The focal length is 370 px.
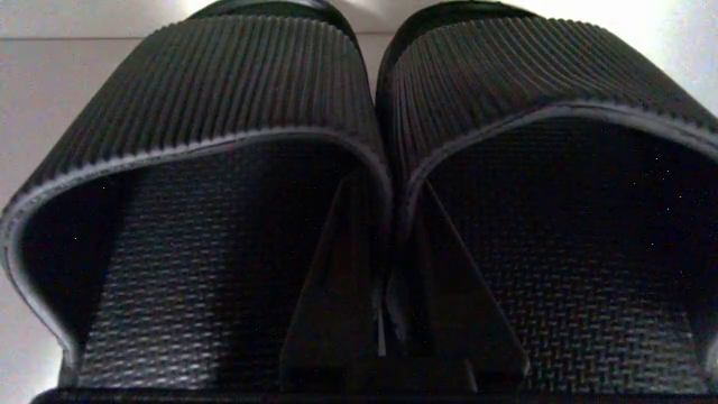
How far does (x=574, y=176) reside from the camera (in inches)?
5.48

